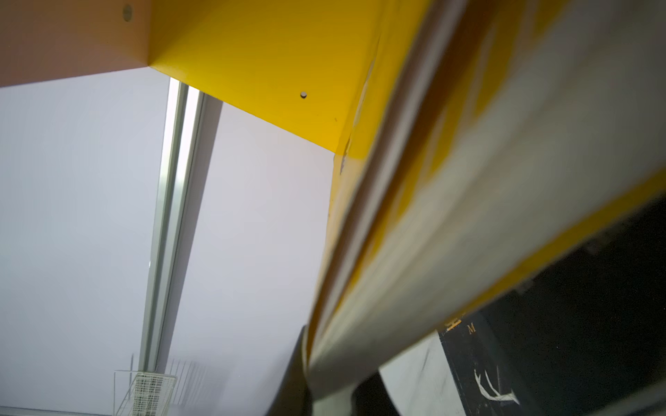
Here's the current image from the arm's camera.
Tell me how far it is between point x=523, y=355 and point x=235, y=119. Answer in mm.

377 mm

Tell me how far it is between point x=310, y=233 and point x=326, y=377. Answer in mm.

327 mm

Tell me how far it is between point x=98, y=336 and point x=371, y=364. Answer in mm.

685 mm

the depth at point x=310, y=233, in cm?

39.1 cm

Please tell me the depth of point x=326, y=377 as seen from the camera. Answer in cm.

6.5 cm

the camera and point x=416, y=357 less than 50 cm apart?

yep

